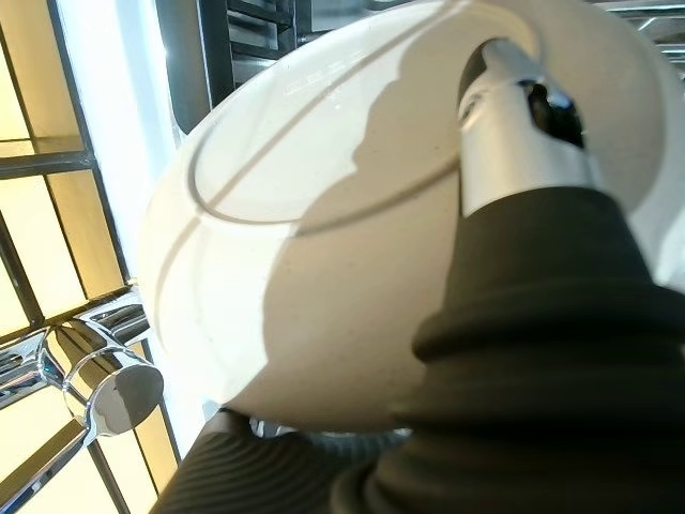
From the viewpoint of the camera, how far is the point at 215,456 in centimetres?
6.9

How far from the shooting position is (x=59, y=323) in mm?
205

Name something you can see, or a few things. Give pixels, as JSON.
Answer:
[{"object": "round white ceramic plate", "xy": [320, 236]}]

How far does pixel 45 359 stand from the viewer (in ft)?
0.633
